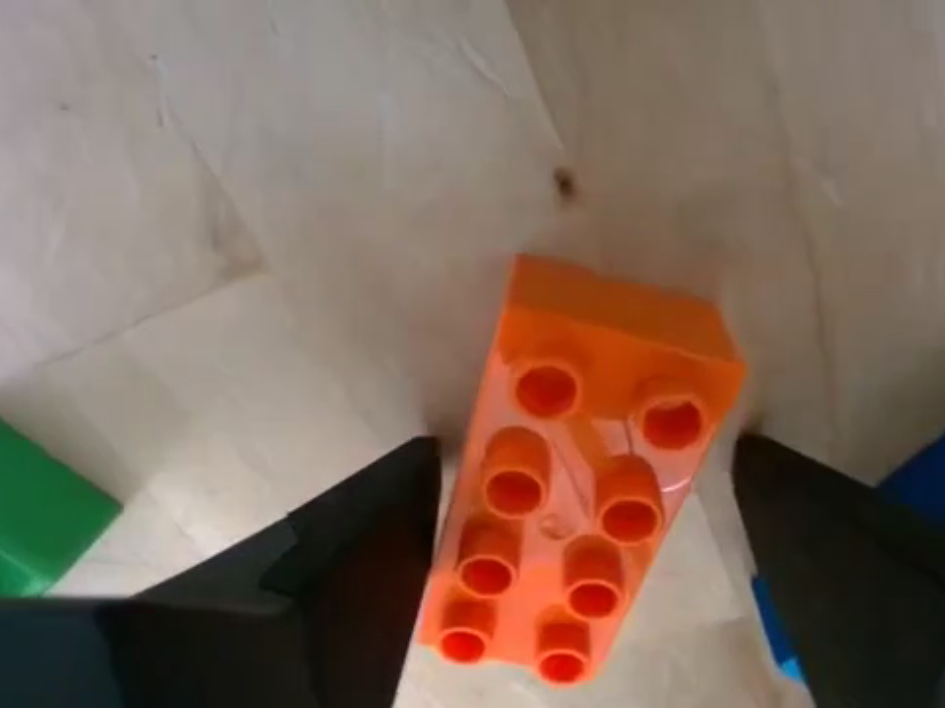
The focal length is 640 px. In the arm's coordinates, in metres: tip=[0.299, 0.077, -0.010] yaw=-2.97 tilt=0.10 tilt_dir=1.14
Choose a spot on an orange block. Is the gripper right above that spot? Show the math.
Orange block: pixel (583, 482)
Where the gripper would land: (598, 471)
Error right in the image ≈ -0.002 m
Error up in the image ≈ 0.010 m
Image right, in the arm's axes = (cos(yaw), sin(yaw)) = (cos(-2.97), sin(-2.97)) = (-0.985, -0.171)
Image up, in the arm's axes = (-sin(yaw), cos(yaw)) = (0.171, -0.985)
Move = error right × image right + error up × image up = -0.002 × (-0.985, -0.171) + 0.010 × (0.171, -0.985) = (0.004, -0.010) m
Target = tip + move = (0.299, 0.077) + (0.004, -0.010) = (0.303, 0.067) m
Distance to move = √(0.004² + (-0.010)²) = 0.011 m
Lined up (within 0.02 m)? 0.011 < 0.02, so yes
